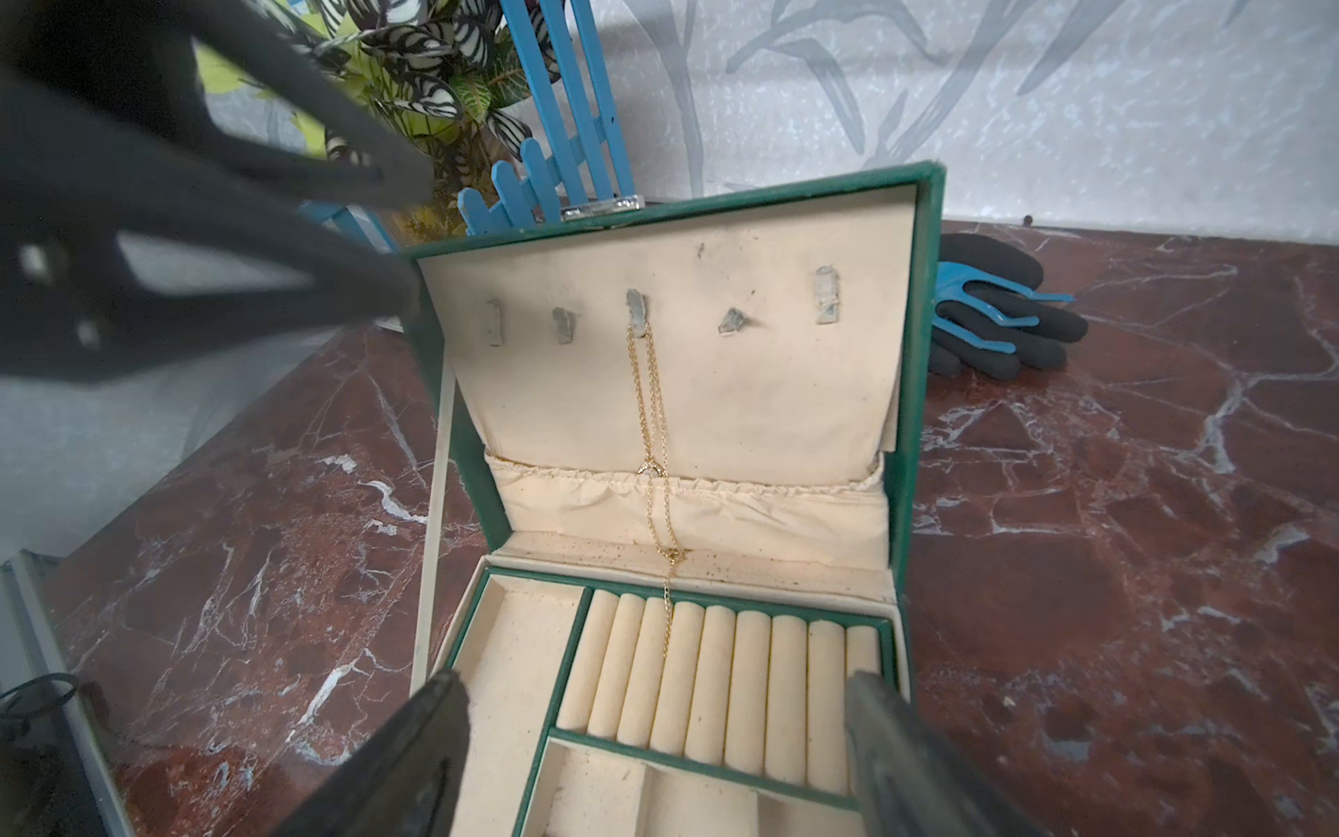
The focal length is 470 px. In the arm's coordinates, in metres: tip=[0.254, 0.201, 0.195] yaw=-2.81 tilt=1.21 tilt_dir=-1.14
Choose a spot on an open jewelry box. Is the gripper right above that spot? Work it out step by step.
Open jewelry box: at (922, 364)
Going straight down, the gripper lands at: (737, 786)
Offset right in the image ~ 0.095 m
Offset up in the image ~ 0.113 m
Image right, in the arm's axes = (cos(yaw), sin(yaw)) = (cos(-2.81), sin(-2.81)) = (-0.946, -0.326)
Image up, in the arm's axes = (-sin(yaw), cos(yaw)) = (0.326, -0.946)
Move = offset right * image right + offset up * image up = 0.095 * (-0.946, -0.326) + 0.113 * (0.326, -0.946) = (-0.053, -0.138) m
Goal = tip + move = (0.254, 0.201) + (-0.053, -0.138) = (0.201, 0.063) m
Distance to move = sqrt((-0.053)**2 + (-0.138)**2) = 0.148 m
Lined up (within 0.02 m)? 0.148 >= 0.02, so no
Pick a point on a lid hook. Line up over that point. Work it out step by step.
Lid hook: at (636, 312)
Going straight down, the gripper lands at: (737, 786)
Offset right in the image ~ -0.015 m
Offset up in the image ~ 0.150 m
Image right, in the arm's axes = (cos(yaw), sin(yaw)) = (cos(-2.81), sin(-2.81)) = (-0.946, -0.326)
Image up, in the arm's axes = (-sin(yaw), cos(yaw)) = (0.326, -0.946)
Move = offset right * image right + offset up * image up = -0.015 * (-0.946, -0.326) + 0.150 * (0.326, -0.946) = (0.063, -0.137) m
Goal = tip + move = (0.254, 0.201) + (0.063, -0.137) = (0.317, 0.064) m
Distance to move = sqrt(0.063**2 + (-0.137)**2) = 0.151 m
Lined up already (within 0.02 m)? 0.151 >= 0.02, so no
